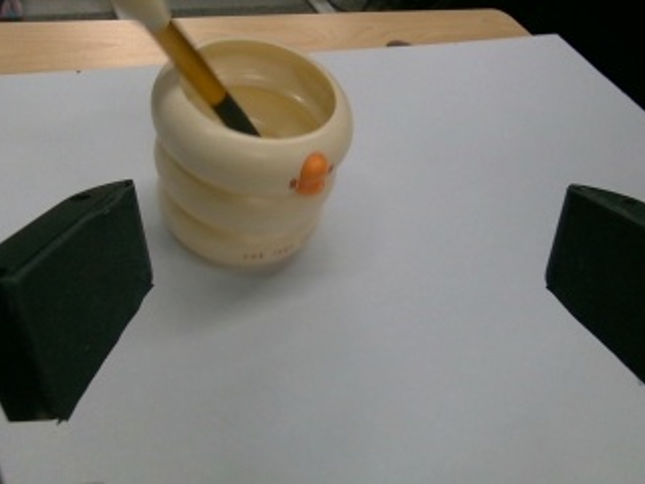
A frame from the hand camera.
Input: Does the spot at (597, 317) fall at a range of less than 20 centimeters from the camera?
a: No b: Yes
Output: b
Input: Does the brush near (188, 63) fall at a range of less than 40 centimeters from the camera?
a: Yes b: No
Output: a
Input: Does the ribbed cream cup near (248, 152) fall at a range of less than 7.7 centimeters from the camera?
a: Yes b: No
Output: b
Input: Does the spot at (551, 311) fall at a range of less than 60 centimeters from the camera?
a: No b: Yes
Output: b
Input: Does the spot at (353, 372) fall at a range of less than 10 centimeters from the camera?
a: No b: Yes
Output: a
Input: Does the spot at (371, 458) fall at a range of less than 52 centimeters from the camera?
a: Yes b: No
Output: a
